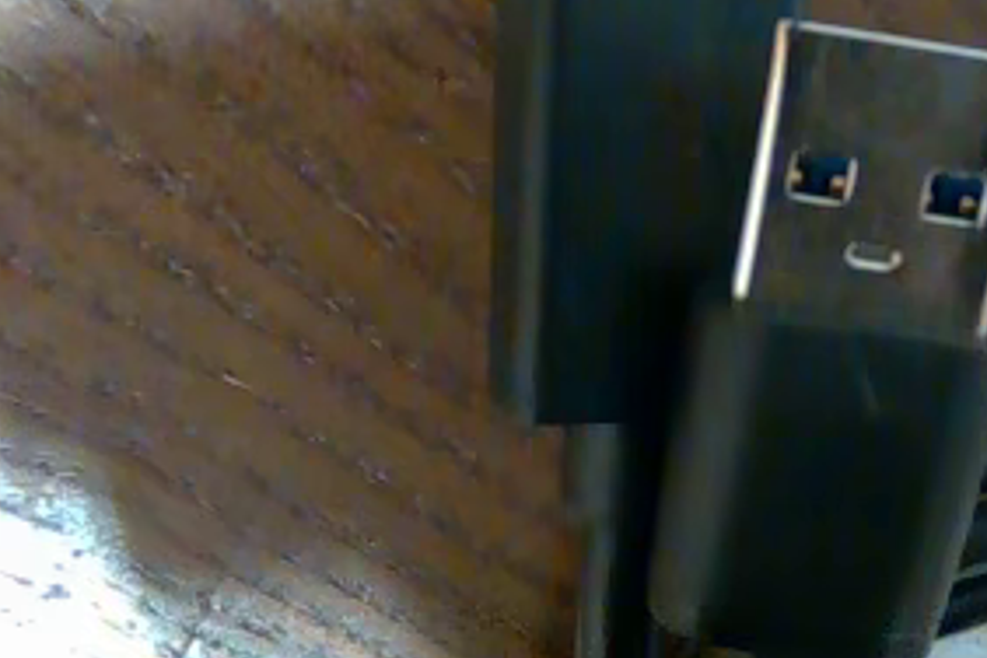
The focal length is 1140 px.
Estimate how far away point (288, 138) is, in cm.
6.6
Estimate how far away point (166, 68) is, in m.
0.062
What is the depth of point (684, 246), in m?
0.060
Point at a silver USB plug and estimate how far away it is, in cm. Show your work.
Location: (904, 117)
Edges: (868, 322), (916, 43)
Size in pixels = √((916 − 868)² + (322 − 43)²) = 283 px
Actual size ≈ 1.4 cm
Depth = focal length × actual size / size in pixels = 1140 × 1.4 / 283 = 5.6 cm
